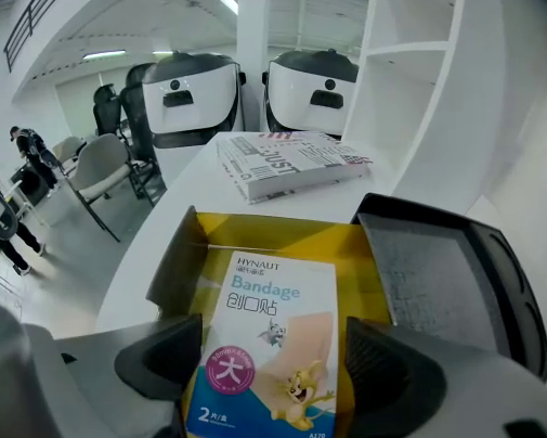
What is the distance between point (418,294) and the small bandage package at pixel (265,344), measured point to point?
10.6 centimeters or so.
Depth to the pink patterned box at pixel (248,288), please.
There isn't a pink patterned box in this view.
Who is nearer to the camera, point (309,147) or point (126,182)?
Point (309,147), by the look of it.
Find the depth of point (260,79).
Depth: 114.6 centimeters.
